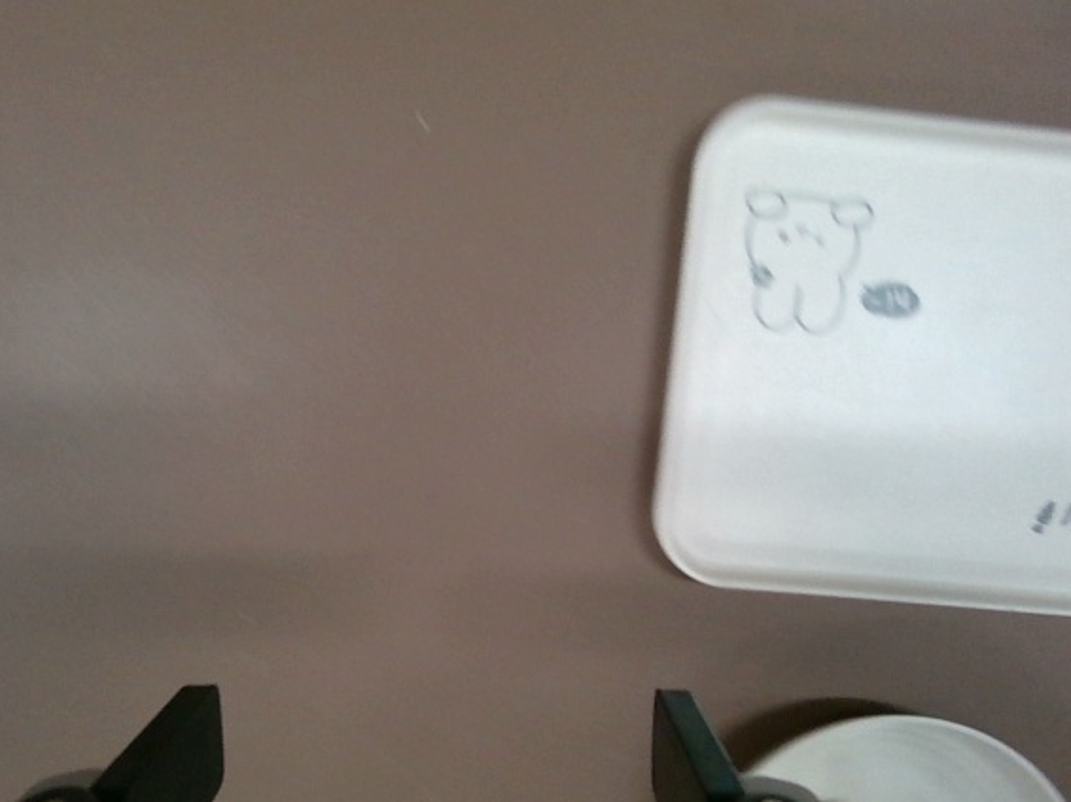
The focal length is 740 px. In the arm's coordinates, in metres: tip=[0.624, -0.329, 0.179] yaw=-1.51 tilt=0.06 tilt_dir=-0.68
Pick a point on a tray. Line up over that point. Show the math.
Tray: at (894, 352)
Spot straight below the gripper: (446, 570)
Gap right in the picture ≈ 0.212 m
Gap up in the picture ≈ 0.099 m
Picture right, in the arm's axes = (cos(yaw), sin(yaw)) = (cos(-1.51), sin(-1.51)) = (0.061, -0.998)
Picture up, in the arm's axes = (-sin(yaw), cos(yaw)) = (0.998, 0.061)
Move = gap right × picture right + gap up × picture up = 0.212 × (0.061, -0.998) + 0.099 × (0.998, 0.061) = (0.112, -0.206) m
Target = tip + move = (0.624, -0.329) + (0.112, -0.206) = (0.736, -0.535) m
Distance to move = √(0.112² + (-0.206)²) = 0.234 m
Lined up before the move (within 0.02 m)? 0.234 ≥ 0.02, so no
